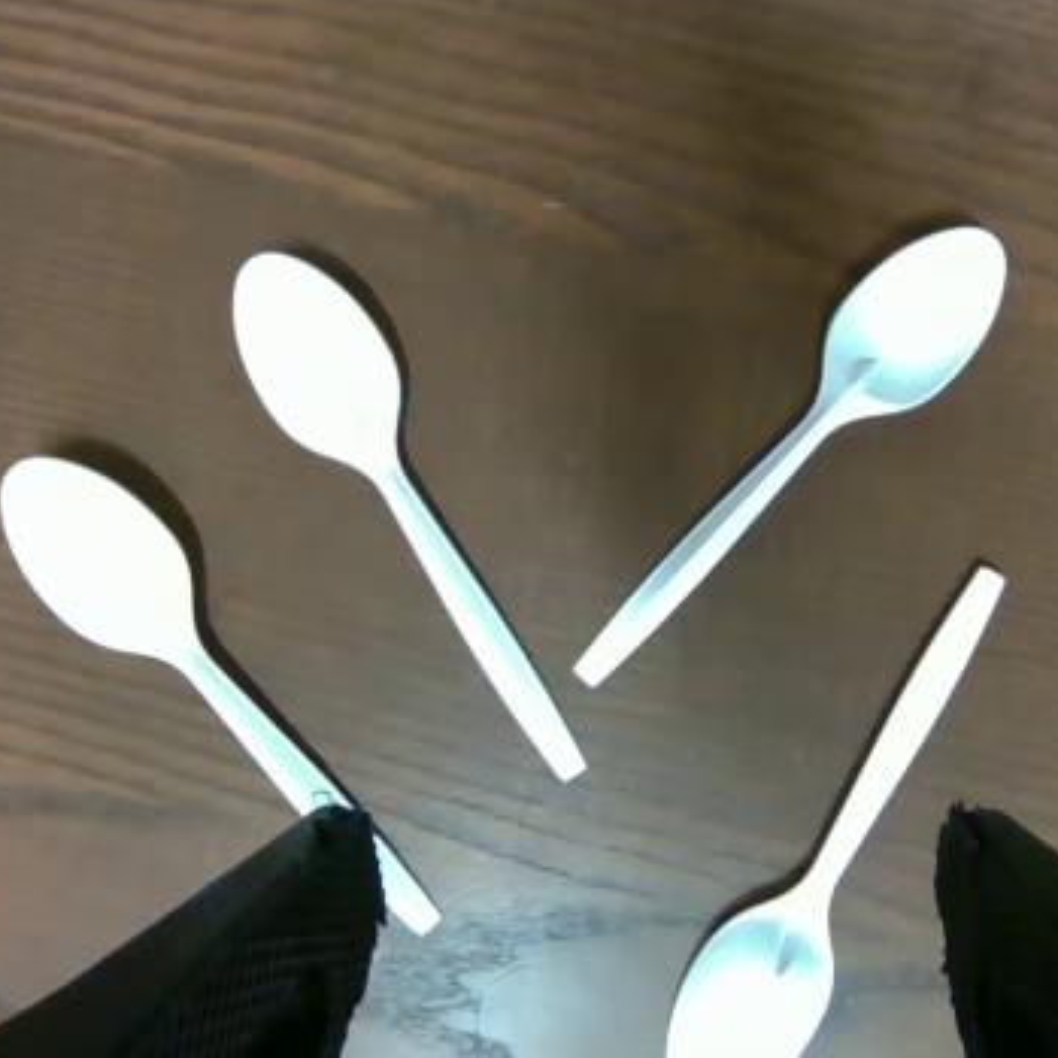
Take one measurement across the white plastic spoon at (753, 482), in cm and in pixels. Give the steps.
Real span: about 16.2 cm
Edges: (587, 649), (996, 240)
Span in the image = sqrt((996 - 587)^2 + (649 - 240)^2) = 578 px
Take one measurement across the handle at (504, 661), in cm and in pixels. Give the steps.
Real span: about 9.9 cm
Edges: (387, 475), (574, 773)
Span in the image = sqrt((574 - 387)^2 + (773 - 475)^2) = 352 px
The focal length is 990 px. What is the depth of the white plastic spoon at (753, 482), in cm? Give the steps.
Distance from the camera = focal length * real span / span in the image = 990 * 16.2 / 578 = 27.7 cm
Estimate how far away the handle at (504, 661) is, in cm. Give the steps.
Distance from the camera = focal length * real span / span in the image = 990 * 9.9 / 352 = 27.8 cm
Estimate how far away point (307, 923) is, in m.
0.080
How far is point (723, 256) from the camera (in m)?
0.291
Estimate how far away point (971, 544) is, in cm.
28.3
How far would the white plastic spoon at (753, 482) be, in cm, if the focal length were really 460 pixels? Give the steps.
Distance from the camera = focal length * real span / span in the image = 460 * 16.2 / 578 = 12.9 cm
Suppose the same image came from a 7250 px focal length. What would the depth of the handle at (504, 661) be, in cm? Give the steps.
Distance from the camera = focal length * real span / span in the image = 7250 * 9.9 / 352 = 203.9 cm
